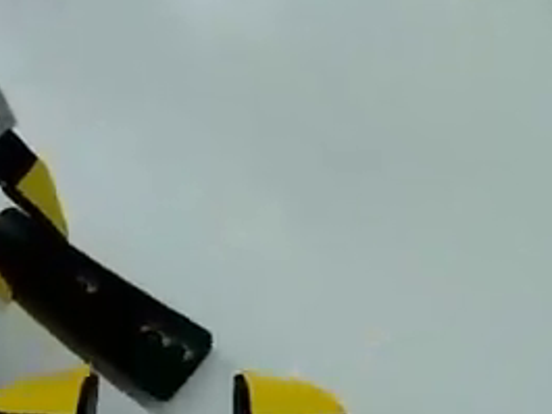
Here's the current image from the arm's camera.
What depth does the camera see the remote control seen at (115, 315) at?
18.0 cm
Depth check: is point (273, 256) in front of point (26, 9) from the camera's point of view? Answer yes or no.
yes
Which of the two, point (178, 53) or point (3, 319), is further from the camera?
point (178, 53)
Straight-line distance, point (411, 57) to the remote control seen at (115, 315)?
29.2 cm
What is the distance between the camera and point (411, 57)?
33.5 cm
Is the separation between point (111, 283) and the camera under 50 cm? Answer yes or no.
yes
Would point (265, 234) be more than 10 cm from the camera in this shot? Answer yes or no.
yes
